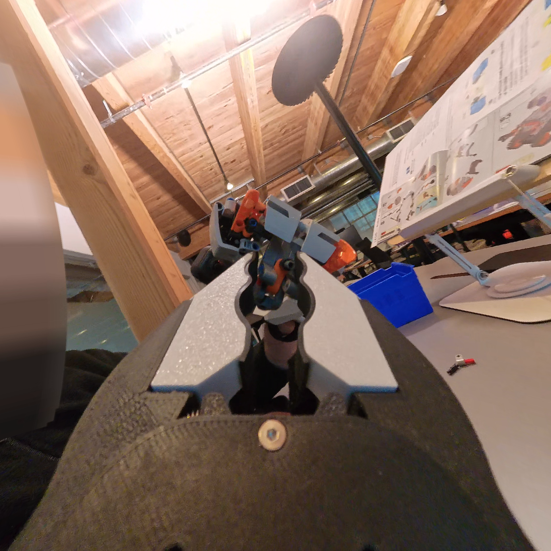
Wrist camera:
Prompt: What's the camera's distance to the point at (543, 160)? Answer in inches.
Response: 10.4 in or so.

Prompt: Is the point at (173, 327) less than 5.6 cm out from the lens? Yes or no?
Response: no

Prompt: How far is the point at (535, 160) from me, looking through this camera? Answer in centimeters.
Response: Around 26.8 cm.

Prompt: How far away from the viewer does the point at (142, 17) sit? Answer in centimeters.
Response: Close to 126.1 cm.

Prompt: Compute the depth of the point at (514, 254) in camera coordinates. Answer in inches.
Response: It's about 20.5 in away.

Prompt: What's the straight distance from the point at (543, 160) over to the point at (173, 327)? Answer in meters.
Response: Just about 0.415 m.

